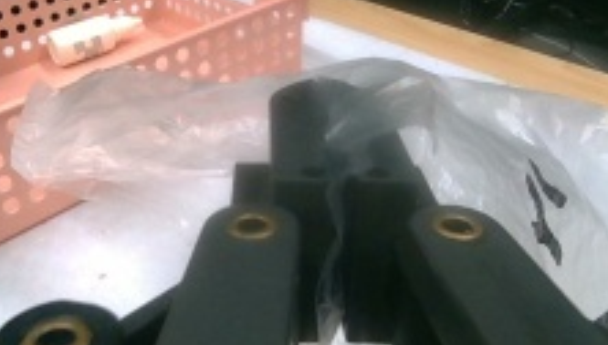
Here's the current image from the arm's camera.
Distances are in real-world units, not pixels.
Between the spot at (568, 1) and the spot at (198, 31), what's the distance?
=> About 183.8 centimeters
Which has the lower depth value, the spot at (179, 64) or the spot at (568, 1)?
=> The spot at (179, 64)
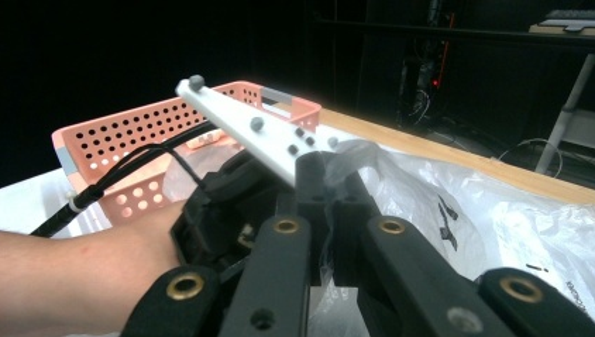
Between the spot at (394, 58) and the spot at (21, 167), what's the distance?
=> About 155.4 centimeters
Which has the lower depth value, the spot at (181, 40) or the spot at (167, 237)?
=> The spot at (167, 237)
